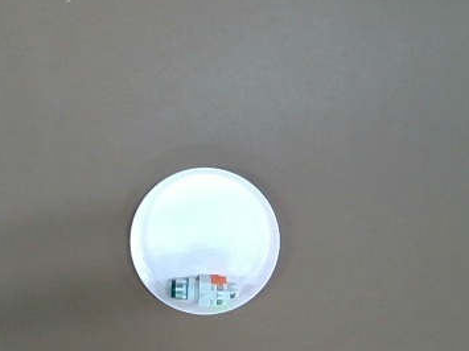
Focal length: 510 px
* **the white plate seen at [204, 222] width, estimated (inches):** 7.3
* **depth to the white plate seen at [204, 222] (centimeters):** 64.5
